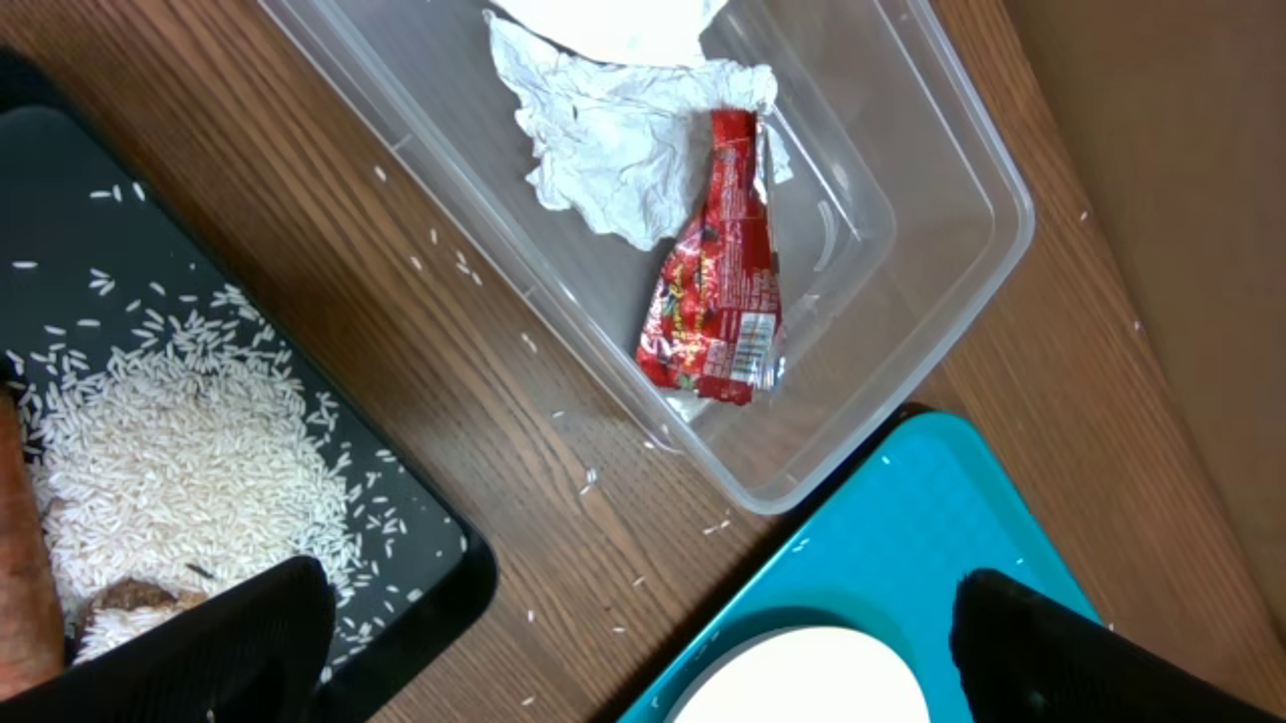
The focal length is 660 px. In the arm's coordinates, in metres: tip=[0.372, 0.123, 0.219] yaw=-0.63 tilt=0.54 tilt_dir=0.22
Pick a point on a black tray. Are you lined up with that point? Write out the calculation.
Black tray: pixel (73, 231)
Where the gripper would land: (464, 407)
Error right in the picture ≈ -0.145 m
Error up in the picture ≈ 0.071 m
Picture right, in the arm's axes = (cos(yaw), sin(yaw)) = (cos(-0.63), sin(-0.63)) = (0.808, -0.589)
Picture up, in the arm's axes = (-sin(yaw), cos(yaw)) = (0.589, 0.808)
Move = error right × picture right + error up × picture up = -0.145 × (0.808, -0.589) + 0.071 × (0.589, 0.808) = (-0.075, 0.143) m
Target = tip + move = (0.372, 0.123) + (-0.075, 0.143) = (0.297, 0.266) m
Distance to move = √((-0.075)² + 0.143²) = 0.161 m
Lined up (within 0.02 m)? 0.161 ≥ 0.02, so no
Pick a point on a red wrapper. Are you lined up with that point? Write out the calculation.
Red wrapper: pixel (712, 328)
Where the gripper would land: (464, 407)
Error right in the picture ≈ 0.112 m
Error up in the picture ≈ 0.038 m
Picture right, in the arm's axes = (cos(yaw), sin(yaw)) = (cos(-0.63), sin(-0.63)) = (0.808, -0.589)
Picture up, in the arm's axes = (-sin(yaw), cos(yaw)) = (0.589, 0.808)
Move = error right × picture right + error up × picture up = 0.112 × (0.808, -0.589) + 0.038 × (0.589, 0.808) = (0.113, -0.035) m
Target = tip + move = (0.372, 0.123) + (0.113, -0.035) = (0.485, 0.088) m
Distance to move = √(0.113² + (-0.035)²) = 0.118 m
Lined up (within 0.02 m)? 0.118 ≥ 0.02, so no
